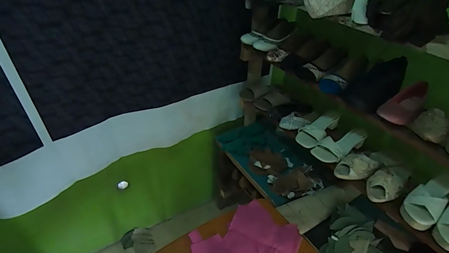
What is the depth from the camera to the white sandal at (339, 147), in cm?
94.6
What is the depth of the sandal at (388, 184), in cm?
83.0
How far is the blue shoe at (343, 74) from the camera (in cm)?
86.1
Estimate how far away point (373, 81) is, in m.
0.747
